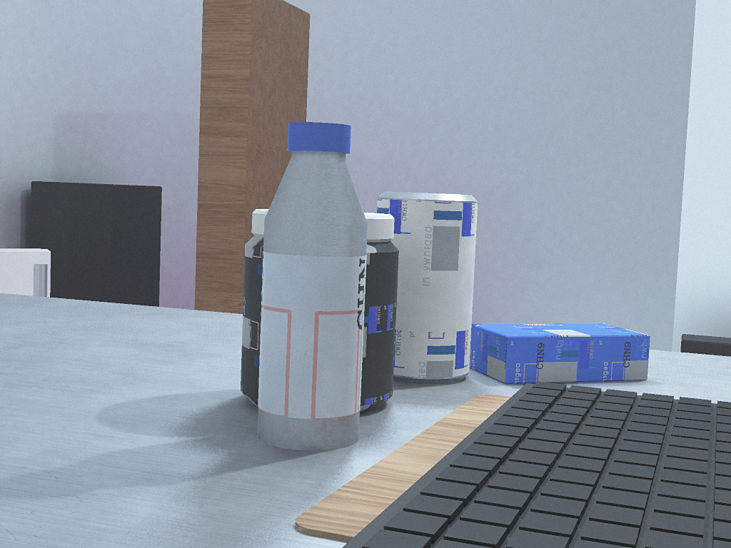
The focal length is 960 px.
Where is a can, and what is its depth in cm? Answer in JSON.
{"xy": [432, 284], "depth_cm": 60.9}
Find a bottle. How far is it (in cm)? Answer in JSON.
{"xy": [313, 297], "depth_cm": 44.2}
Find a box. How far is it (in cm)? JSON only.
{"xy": [558, 352], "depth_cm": 63.9}
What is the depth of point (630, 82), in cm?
546.8
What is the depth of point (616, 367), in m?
0.65
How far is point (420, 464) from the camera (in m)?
0.43
